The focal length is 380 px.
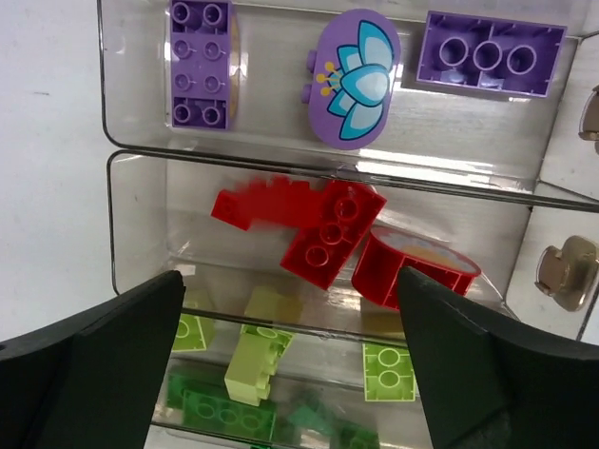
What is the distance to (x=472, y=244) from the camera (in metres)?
0.23

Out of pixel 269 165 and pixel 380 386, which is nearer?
pixel 269 165

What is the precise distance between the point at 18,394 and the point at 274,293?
17.9 centimetres

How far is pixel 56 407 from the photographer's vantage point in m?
0.07

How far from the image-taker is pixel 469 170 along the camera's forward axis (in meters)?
0.21

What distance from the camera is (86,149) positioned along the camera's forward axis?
234 millimetres

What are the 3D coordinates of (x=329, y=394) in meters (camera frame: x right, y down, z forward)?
(0.022, 0.123, 0.270)

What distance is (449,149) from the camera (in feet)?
0.70

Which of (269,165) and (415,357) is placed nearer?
(415,357)

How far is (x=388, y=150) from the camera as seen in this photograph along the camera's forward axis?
21.6 cm

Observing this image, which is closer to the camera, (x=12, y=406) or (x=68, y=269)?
(x=12, y=406)

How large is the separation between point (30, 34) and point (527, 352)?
0.920 feet

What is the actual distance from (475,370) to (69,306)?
280mm

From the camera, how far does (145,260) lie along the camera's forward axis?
252mm

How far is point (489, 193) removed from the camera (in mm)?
161

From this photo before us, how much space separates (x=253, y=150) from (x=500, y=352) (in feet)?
0.59

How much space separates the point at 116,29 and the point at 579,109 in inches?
9.97

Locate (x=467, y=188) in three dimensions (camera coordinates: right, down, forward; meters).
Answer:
(0.073, -0.015, 0.162)

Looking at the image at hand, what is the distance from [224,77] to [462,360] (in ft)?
0.56

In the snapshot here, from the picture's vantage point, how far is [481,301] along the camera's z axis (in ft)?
0.78

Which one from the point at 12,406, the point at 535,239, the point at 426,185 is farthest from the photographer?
the point at 535,239

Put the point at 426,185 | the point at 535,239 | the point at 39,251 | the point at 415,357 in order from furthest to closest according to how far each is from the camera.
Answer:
the point at 39,251 → the point at 535,239 → the point at 426,185 → the point at 415,357

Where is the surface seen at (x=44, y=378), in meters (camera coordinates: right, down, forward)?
(-0.048, 0.029, 0.070)
